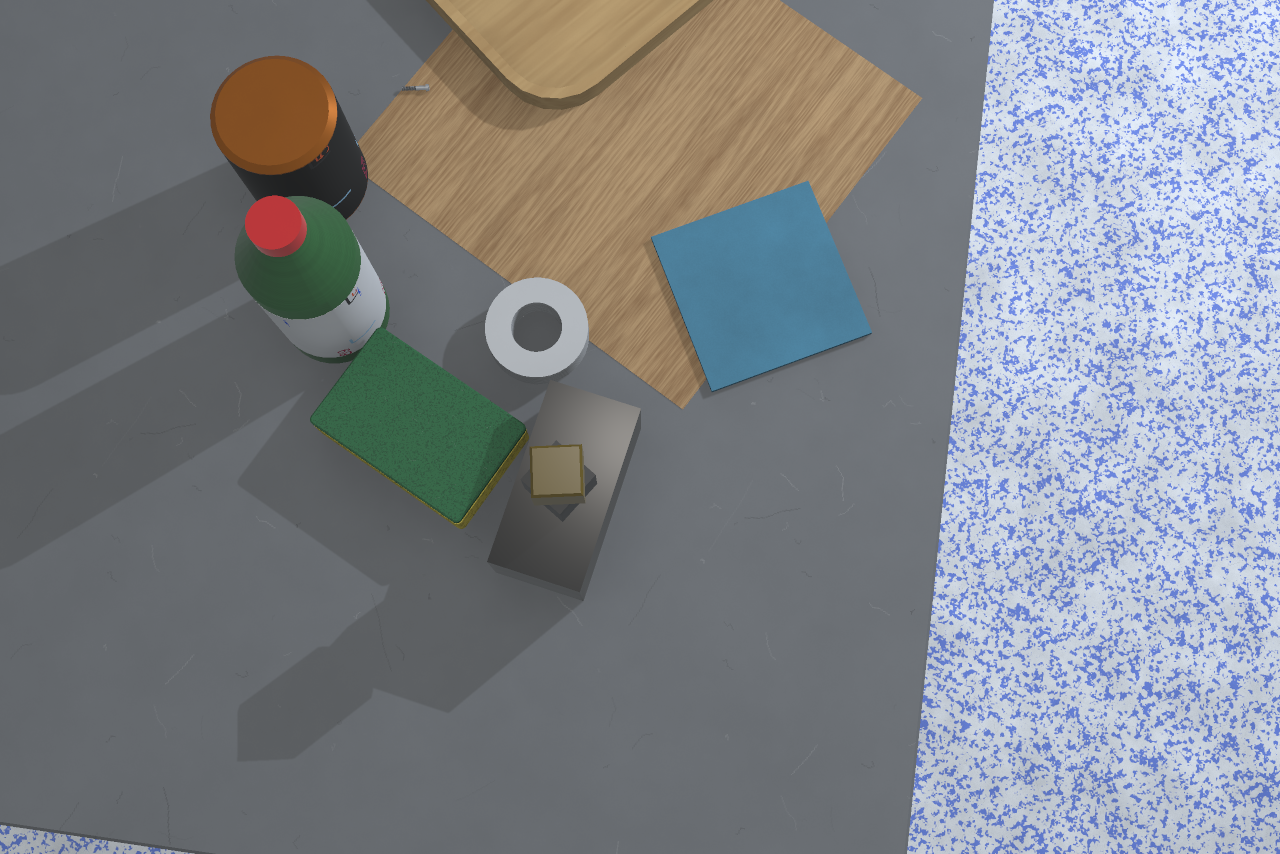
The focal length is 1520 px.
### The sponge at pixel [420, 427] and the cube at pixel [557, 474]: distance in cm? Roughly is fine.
13cm

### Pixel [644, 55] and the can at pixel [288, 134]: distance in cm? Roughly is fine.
25cm

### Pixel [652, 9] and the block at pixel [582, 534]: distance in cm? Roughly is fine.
36cm

